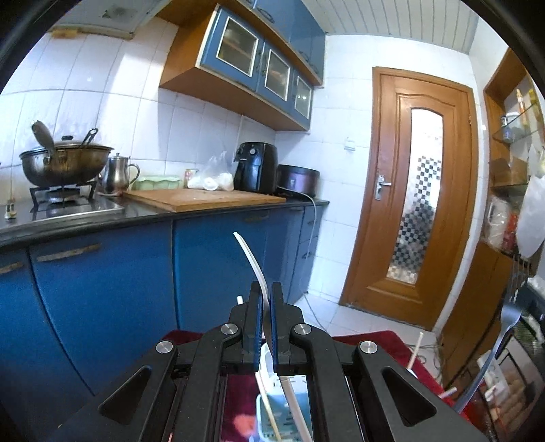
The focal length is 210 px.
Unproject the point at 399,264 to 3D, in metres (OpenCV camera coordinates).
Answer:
(0.957, 0.228, 1.312)

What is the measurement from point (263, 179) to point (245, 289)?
22.30 inches

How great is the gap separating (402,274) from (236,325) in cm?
161.1

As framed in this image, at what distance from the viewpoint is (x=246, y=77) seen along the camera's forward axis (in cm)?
79.4

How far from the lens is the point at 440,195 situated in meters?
1.070

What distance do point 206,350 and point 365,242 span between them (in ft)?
5.025

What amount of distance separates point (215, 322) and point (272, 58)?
1.368 m

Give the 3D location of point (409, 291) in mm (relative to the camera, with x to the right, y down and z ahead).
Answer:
(1049, 440, 1268)

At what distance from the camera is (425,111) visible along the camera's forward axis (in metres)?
0.997

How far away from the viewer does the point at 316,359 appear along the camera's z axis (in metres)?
0.061

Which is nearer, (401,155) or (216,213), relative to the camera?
(216,213)

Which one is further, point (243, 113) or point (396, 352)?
point (243, 113)

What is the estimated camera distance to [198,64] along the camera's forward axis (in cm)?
58.9

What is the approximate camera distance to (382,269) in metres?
1.371

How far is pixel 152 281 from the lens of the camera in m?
0.477

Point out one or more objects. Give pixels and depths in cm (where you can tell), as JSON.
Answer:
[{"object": "white plastic fork", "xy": [250, 258]}, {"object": "red cloth", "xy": [388, 343], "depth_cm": 40.6}]

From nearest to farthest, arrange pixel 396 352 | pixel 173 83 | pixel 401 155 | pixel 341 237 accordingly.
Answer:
pixel 396 352
pixel 173 83
pixel 401 155
pixel 341 237

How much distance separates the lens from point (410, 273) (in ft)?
4.175
